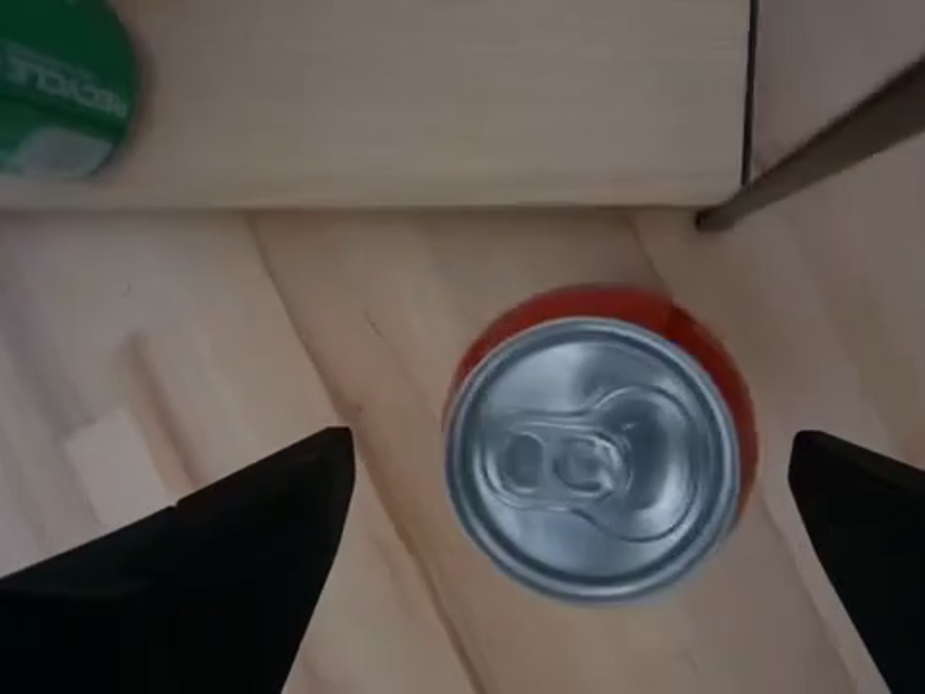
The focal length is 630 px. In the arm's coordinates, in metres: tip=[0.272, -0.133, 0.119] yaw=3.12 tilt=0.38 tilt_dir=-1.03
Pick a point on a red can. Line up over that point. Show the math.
Red can: at (596, 453)
Going straight down, the gripper lands at: (580, 461)
Error right in the image ≈ 0.004 m
Error up in the image ≈ 0.003 m
Image right, in the arm's axes = (cos(yaw), sin(yaw)) = (cos(3.12), sin(3.12)) = (-1.000, 0.022)
Image up, in the arm's axes = (-sin(yaw), cos(yaw)) = (-0.022, -1.000)
Move = error right × image right + error up × image up = 0.004 × (-1.000, 0.022) + 0.003 × (-0.022, -1.000) = (-0.004, -0.003) m
Goal = tip + move = (0.272, -0.133) + (-0.004, -0.003) = (0.268, -0.136) m
Length of the move = √((-0.004)² + (-0.003)²) = 0.005 m
Lined up before the move (within 0.02 m)? 0.005 < 0.02, so yes
